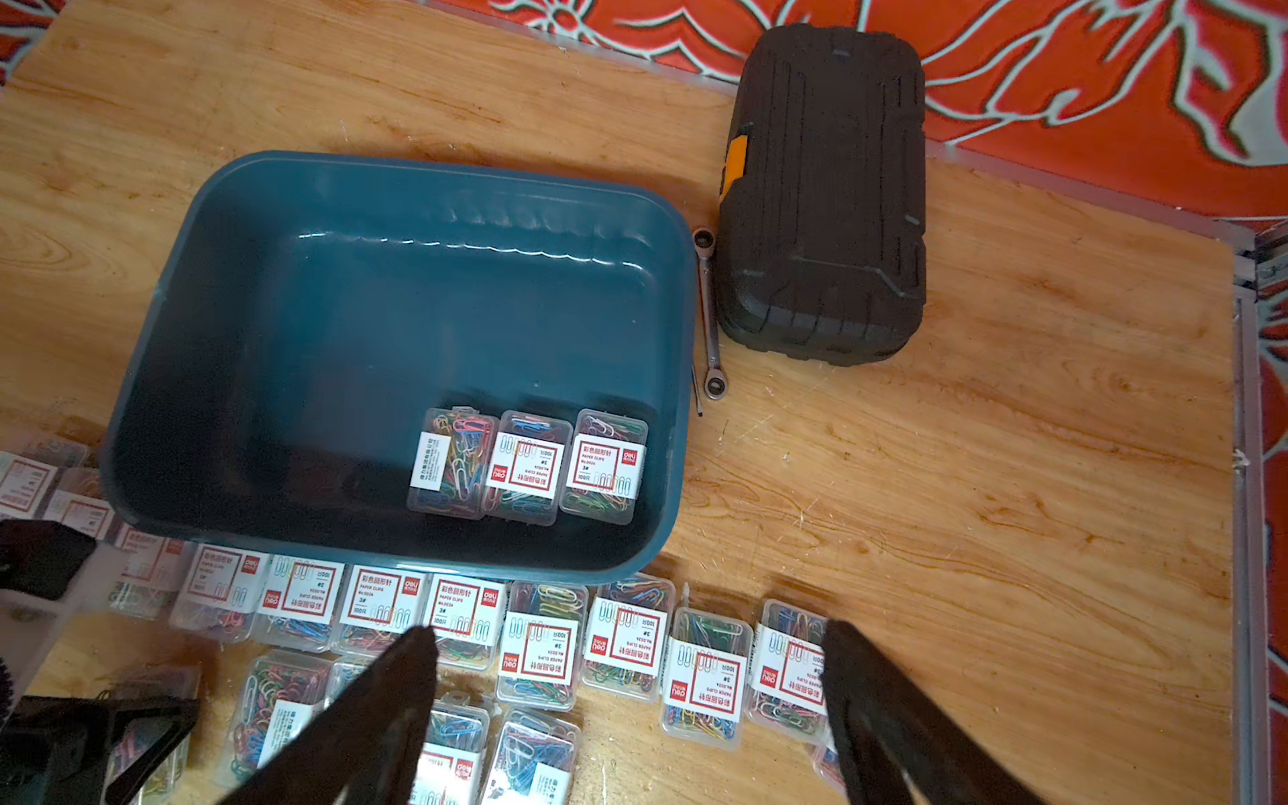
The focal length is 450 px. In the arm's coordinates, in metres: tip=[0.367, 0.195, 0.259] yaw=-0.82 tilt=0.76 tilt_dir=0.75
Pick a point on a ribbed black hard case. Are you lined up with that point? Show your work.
Ribbed black hard case: at (825, 201)
Going straight down, the gripper lands at: (634, 574)
Gap right in the image ~ 0.136 m
Gap up in the image ~ 0.238 m
Image right, in the arm's axes = (cos(yaw), sin(yaw)) = (cos(-0.82), sin(-0.82)) = (0.682, -0.731)
Image up, in the arm's axes = (-sin(yaw), cos(yaw)) = (0.731, 0.682)
Move = gap right * image right + gap up * image up = 0.136 * (0.682, -0.731) + 0.238 * (0.731, 0.682) = (0.267, 0.063) m
Target = tip + move = (0.367, 0.195) + (0.267, 0.063) = (0.634, 0.258) m
Length of the move = sqrt(0.267**2 + 0.063**2) = 0.274 m
Lined up (within 0.02 m)? 0.274 >= 0.02, so no
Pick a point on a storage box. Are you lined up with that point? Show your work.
Storage box: at (443, 175)
Going straight down, the gripper lands at: (634, 574)
Gap right in the image ~ -0.139 m
Gap up in the image ~ 0.256 m
Image right, in the arm's axes = (cos(yaw), sin(yaw)) = (cos(-0.82), sin(-0.82)) = (0.682, -0.731)
Image up, in the arm's axes = (-sin(yaw), cos(yaw)) = (0.731, 0.682)
Move = gap right * image right + gap up * image up = -0.139 * (0.682, -0.731) + 0.256 * (0.731, 0.682) = (0.092, 0.276) m
Target = tip + move = (0.367, 0.195) + (0.092, 0.276) = (0.459, 0.471) m
Length of the move = sqrt(0.092**2 + 0.276**2) = 0.291 m
Lined up (within 0.02 m)? 0.291 >= 0.02, so no
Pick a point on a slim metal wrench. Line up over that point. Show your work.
Slim metal wrench: at (710, 313)
Going straight down, the gripper lands at: (634, 574)
Gap right in the image ~ 0.061 m
Gap up in the image ~ 0.187 m
Image right, in the arm's axes = (cos(yaw), sin(yaw)) = (cos(-0.82), sin(-0.82)) = (0.682, -0.731)
Image up, in the arm's axes = (-sin(yaw), cos(yaw)) = (0.731, 0.682)
Move = gap right * image right + gap up * image up = 0.061 * (0.682, -0.731) + 0.187 * (0.731, 0.682) = (0.178, 0.083) m
Target = tip + move = (0.367, 0.195) + (0.178, 0.083) = (0.545, 0.278) m
Length of the move = sqrt(0.178**2 + 0.083**2) = 0.196 m
Lined up before the move (within 0.02 m)? 0.196 >= 0.02, so no
